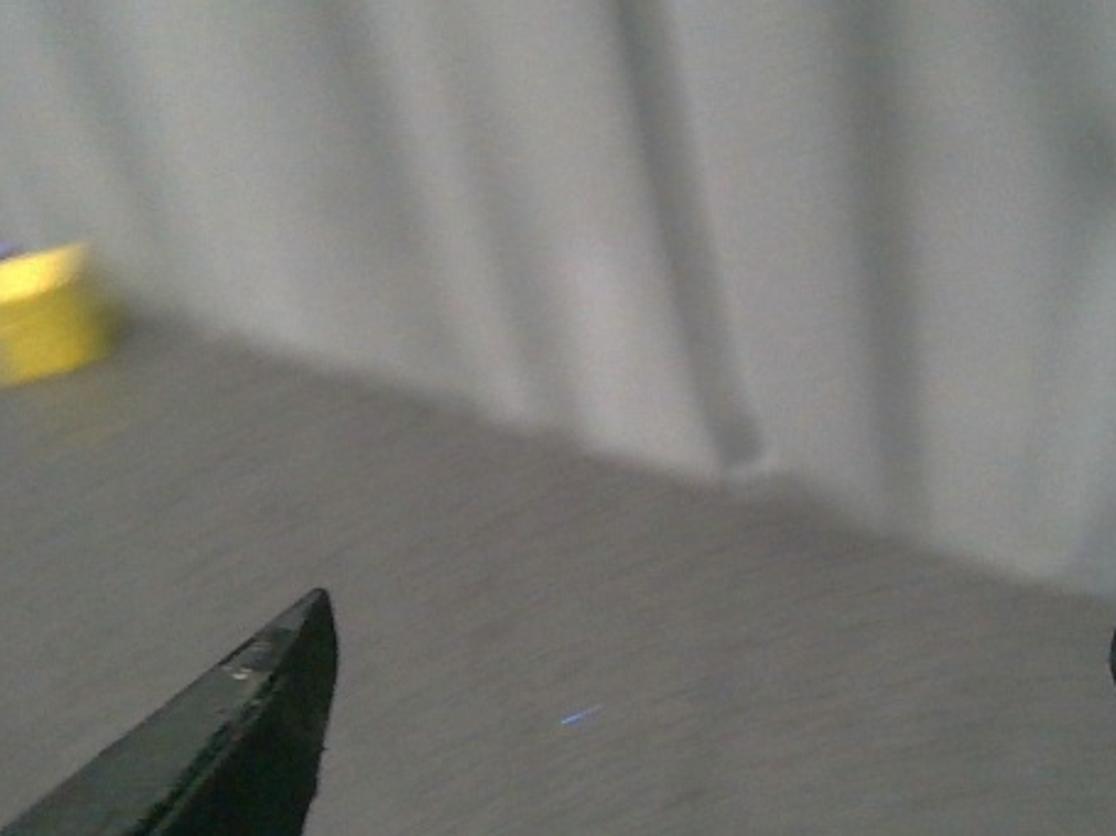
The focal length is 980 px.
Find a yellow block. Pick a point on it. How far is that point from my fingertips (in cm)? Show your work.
Where the fingertips would meet: pixel (703, 618), depth ≈ 10.0 cm
Yellow block: pixel (28, 315), depth ≈ 64.6 cm
Ahead = object depth − fingertip depth = 64.6 − 10.0 = 54.6 cm
Right of the fingertips ≈ -40.7 cm
Down from the fingertips ≈ -7.9 cm
Total distance = √(ahead² + right² + down²) = √(54.6² + (-40.7)² + (-7.9)²) = 68.6 cm
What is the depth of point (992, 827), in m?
0.33
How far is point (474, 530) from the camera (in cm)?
47.6
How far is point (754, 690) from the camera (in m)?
0.38
